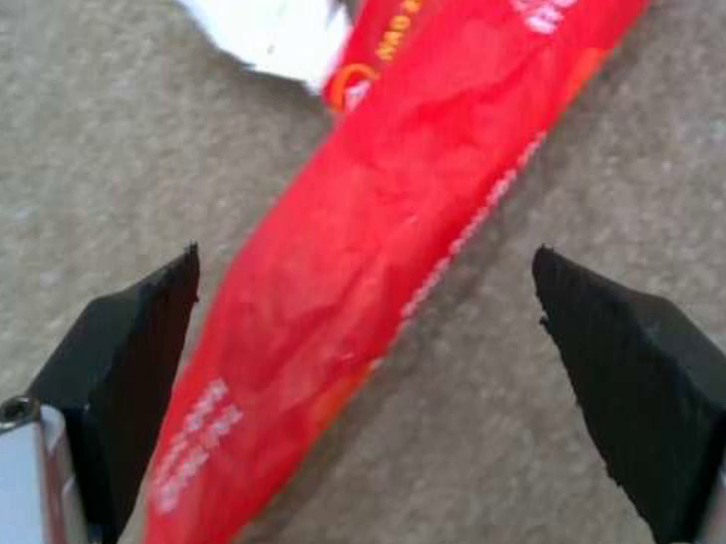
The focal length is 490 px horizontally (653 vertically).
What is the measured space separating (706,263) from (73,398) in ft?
0.592

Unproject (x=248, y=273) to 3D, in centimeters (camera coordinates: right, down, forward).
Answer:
(-3.6, 0.0, 14.9)

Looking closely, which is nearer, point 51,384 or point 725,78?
point 51,384

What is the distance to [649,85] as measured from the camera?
17.8 cm

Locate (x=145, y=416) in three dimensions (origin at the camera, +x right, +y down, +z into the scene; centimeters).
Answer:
(-4.6, 2.3, 9.8)

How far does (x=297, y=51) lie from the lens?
0.581 feet

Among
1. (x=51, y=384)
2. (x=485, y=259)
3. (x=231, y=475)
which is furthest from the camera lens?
(x=485, y=259)

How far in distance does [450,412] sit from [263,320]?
0.216 feet

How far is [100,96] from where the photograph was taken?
207 mm

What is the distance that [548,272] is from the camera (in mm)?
131

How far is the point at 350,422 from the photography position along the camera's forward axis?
16.5 centimetres

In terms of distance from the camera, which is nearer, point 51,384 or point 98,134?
point 51,384

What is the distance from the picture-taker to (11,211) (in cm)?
20.0

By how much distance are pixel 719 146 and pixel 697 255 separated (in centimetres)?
3.0

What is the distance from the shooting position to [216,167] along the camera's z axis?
19.2cm

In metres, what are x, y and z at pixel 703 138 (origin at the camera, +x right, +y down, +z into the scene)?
(0.114, -0.034, 0.171)

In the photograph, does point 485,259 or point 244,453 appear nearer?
point 244,453

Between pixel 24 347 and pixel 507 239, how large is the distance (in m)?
0.191

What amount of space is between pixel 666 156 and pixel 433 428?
0.346ft

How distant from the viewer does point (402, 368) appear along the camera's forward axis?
16.7 centimetres

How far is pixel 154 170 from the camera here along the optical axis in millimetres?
195

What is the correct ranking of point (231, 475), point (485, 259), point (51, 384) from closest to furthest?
1. point (51, 384)
2. point (231, 475)
3. point (485, 259)
